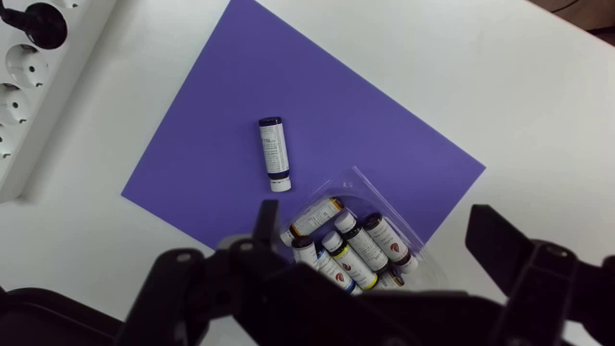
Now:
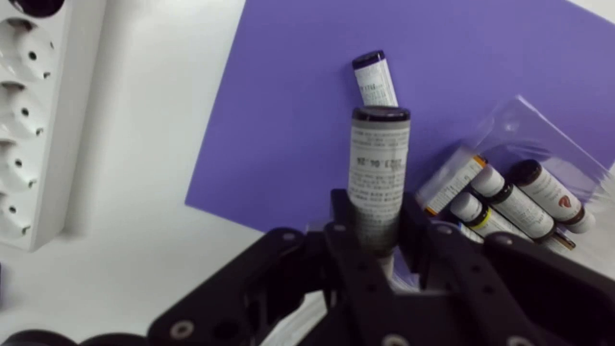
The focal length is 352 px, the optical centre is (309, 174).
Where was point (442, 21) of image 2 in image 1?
[326, 105]
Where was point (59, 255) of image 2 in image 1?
[11, 218]
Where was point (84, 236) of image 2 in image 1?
[35, 203]
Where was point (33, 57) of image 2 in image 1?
[32, 70]
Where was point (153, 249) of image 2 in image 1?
[88, 227]
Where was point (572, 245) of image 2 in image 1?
[401, 282]
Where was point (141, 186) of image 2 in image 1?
[90, 176]
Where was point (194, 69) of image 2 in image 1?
[149, 100]
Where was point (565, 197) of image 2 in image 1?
[395, 244]
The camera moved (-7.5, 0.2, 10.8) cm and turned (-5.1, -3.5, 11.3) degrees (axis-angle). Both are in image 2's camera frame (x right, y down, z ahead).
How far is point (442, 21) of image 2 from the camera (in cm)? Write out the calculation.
Same point in image 1: (326, 105)
Lens distortion: small
With the camera's turn undone = (326, 105) rotated by (5.1, 3.5, -11.3) degrees = (331, 67)
Disparity in x = 331 - 442 = -111 px
Pixels from centre = 331 - 309 = 22 px
Depth = (focal length · move right - pixels from centre · move ahead) / disparity = (352 · (-7.5) - 22 · 10.8) / (-111) = (-2640 - 237.6) / (-111) = -2877.6 / (-111) = 25.9 cm
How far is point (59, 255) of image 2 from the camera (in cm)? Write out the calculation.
Same point in image 1: (11, 218)
Lens distortion: small
With the camera's turn undone = (11, 218) rotated by (5.1, 3.5, -11.3) degrees = (60, 237)
Disparity in y = 237 - 255 = -18 px
Pixels from centre = 237 - 174 = 63 px
Depth = (focal length · move down - pixels from centre · move ahead) / disparity = (352 · 0.2 - 63 · 10.8) / (-18) = (70.4 - 680.4) / (-18) = -610 / (-18) = 33.9 cm
